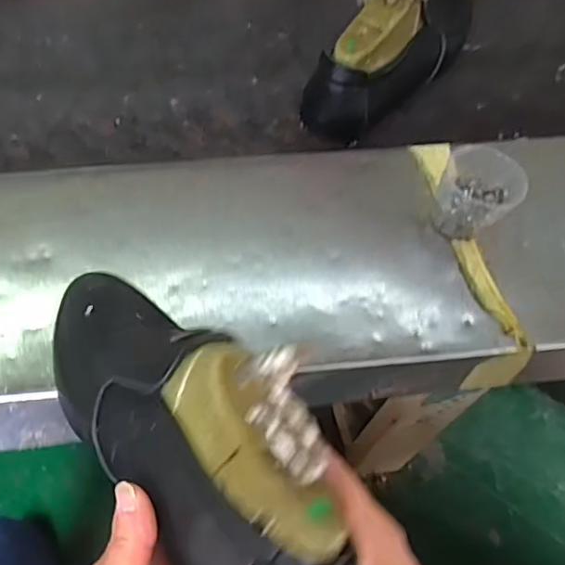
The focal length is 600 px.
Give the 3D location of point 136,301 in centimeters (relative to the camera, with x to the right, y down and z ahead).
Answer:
(-10.3, 1.5, 41.0)

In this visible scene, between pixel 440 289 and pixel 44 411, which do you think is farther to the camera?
pixel 440 289

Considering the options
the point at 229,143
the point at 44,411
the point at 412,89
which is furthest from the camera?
the point at 412,89

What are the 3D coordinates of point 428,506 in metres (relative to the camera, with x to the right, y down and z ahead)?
(0.266, 0.423, 1.122)

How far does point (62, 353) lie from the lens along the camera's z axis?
1.220 feet

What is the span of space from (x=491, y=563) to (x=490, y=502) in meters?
0.124

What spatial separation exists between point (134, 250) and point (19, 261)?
9.4 cm

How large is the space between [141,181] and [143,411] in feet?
0.900

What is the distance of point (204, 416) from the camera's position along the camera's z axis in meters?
0.290

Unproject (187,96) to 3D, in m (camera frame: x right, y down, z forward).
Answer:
(-0.108, -0.191, 0.683)

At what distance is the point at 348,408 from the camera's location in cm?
111.6

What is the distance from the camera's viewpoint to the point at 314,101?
65.8cm

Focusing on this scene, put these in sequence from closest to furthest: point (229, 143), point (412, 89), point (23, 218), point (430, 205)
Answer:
1. point (23, 218)
2. point (430, 205)
3. point (229, 143)
4. point (412, 89)

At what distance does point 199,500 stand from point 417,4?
0.546 meters

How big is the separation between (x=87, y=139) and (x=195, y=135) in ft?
0.361

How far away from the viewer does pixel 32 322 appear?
438 mm

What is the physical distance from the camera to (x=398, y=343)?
482mm

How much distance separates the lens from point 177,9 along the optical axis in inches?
29.86

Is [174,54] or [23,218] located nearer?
[23,218]

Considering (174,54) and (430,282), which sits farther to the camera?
(174,54)

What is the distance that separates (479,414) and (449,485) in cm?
17.6

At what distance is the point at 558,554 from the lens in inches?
44.56

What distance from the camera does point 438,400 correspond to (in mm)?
883
